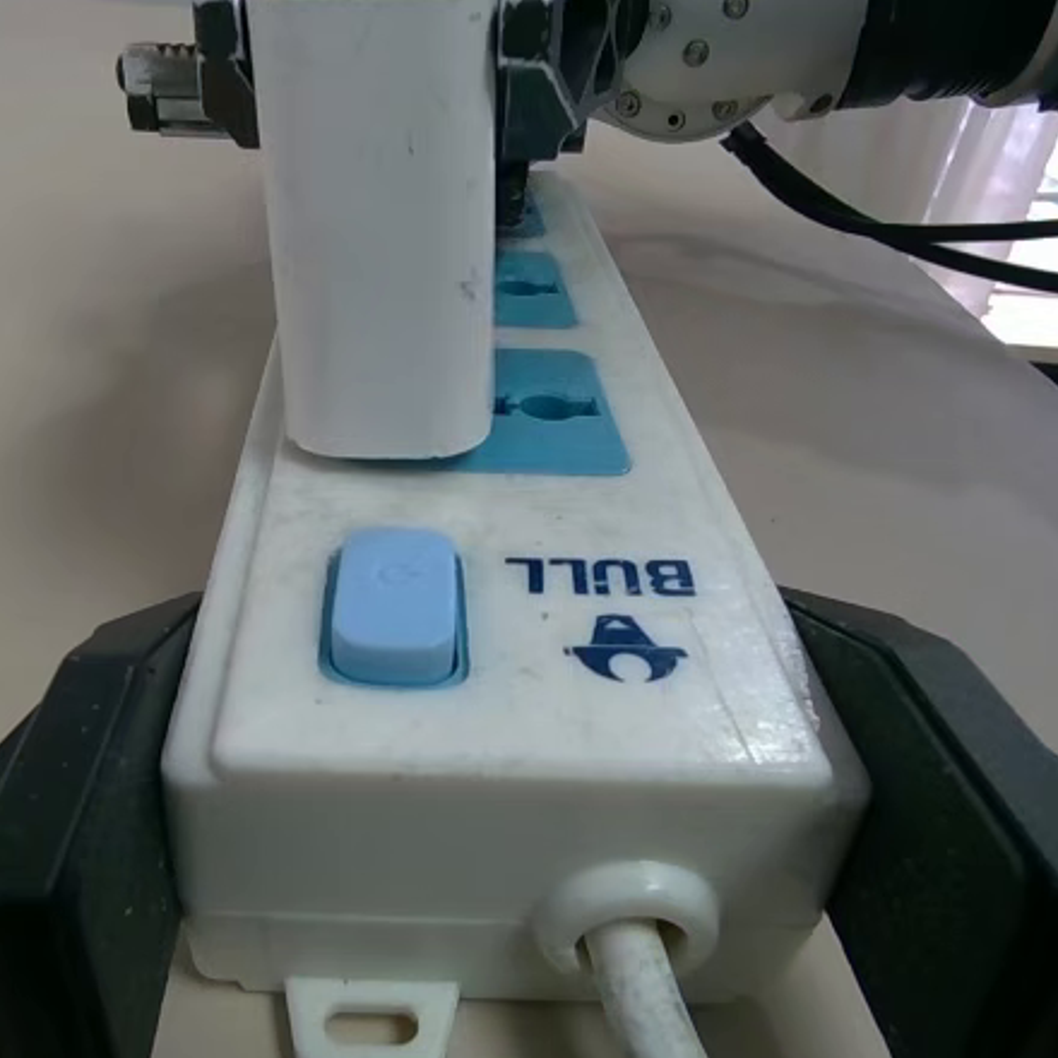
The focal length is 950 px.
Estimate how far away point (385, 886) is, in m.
0.080
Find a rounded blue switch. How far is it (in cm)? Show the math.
Pixel: (397, 573)
Edges: (330, 608), (458, 608)
Span in pixels = 458 − 330 = 128 px
Real span ≈ 1.1 cm
Distance from the camera = focal length × real span / span in pixels = 950 × 1.1 / 128 = 8.2 cm
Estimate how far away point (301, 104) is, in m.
0.082
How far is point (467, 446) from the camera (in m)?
0.107
